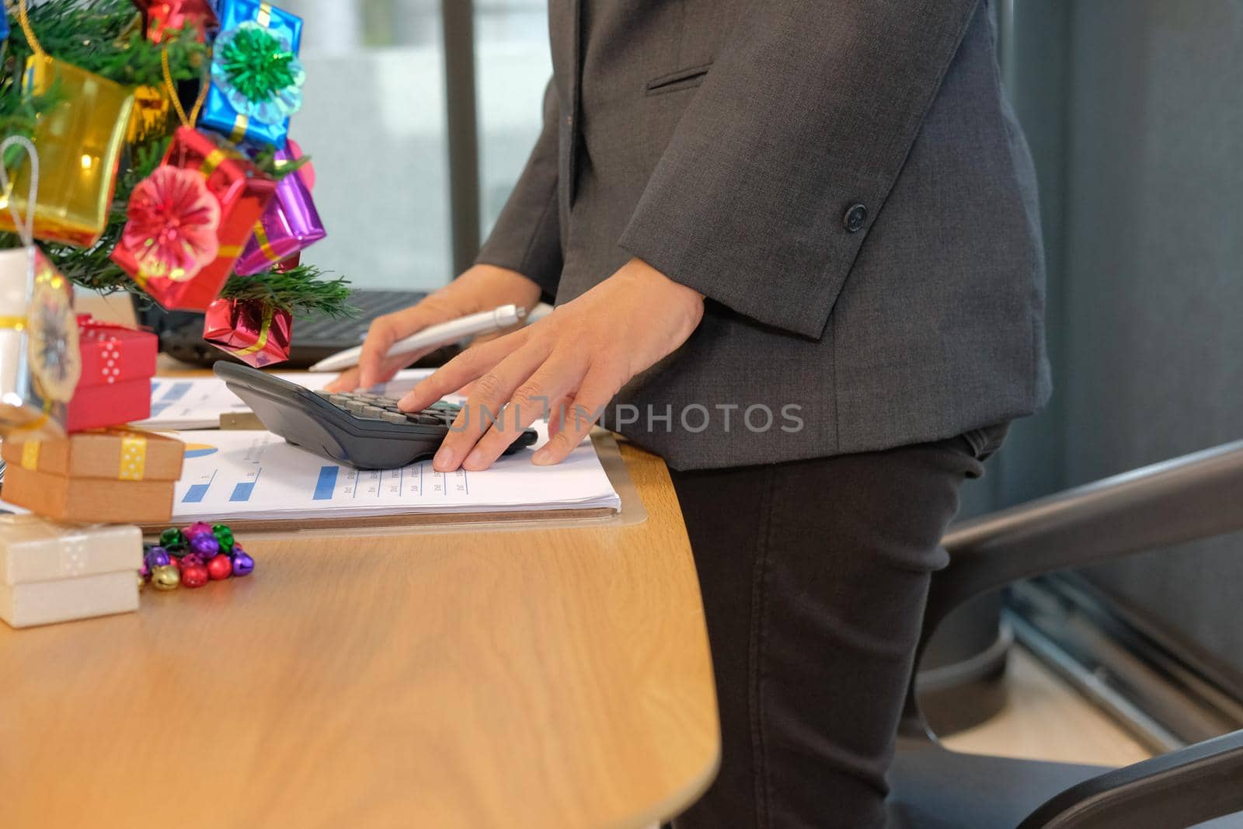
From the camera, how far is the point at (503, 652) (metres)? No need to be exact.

About 0.71 metres.

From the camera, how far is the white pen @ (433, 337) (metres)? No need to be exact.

About 1.12 metres.

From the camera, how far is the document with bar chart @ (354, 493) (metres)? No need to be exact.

About 0.87 metres.

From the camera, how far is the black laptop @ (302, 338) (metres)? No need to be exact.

About 1.38 metres.

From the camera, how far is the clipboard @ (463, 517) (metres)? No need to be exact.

About 0.86 metres.

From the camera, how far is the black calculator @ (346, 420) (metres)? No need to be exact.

About 0.88 metres.

